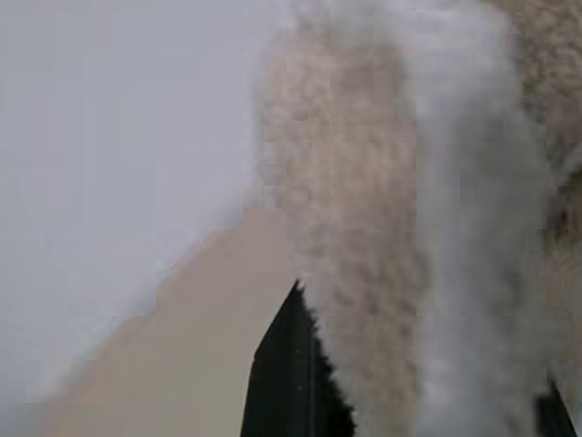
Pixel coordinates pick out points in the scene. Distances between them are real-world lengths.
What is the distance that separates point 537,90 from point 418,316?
0.03 metres

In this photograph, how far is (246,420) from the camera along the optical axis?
0.205ft

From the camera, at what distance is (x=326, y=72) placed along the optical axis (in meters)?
0.06

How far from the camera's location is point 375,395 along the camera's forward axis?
0.06 metres

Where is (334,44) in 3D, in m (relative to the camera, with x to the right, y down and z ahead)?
(0.005, -0.021, 0.064)

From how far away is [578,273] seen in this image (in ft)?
0.27

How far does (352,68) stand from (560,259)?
4.3cm

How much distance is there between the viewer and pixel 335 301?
6.0cm

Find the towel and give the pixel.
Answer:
(438,223)

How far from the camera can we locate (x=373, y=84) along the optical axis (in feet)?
0.20

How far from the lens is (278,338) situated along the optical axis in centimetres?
6.7

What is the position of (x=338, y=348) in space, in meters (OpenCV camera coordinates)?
(0.005, 0.014, 0.060)

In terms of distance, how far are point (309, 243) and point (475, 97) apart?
2.5 centimetres

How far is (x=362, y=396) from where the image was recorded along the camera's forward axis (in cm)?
5.9
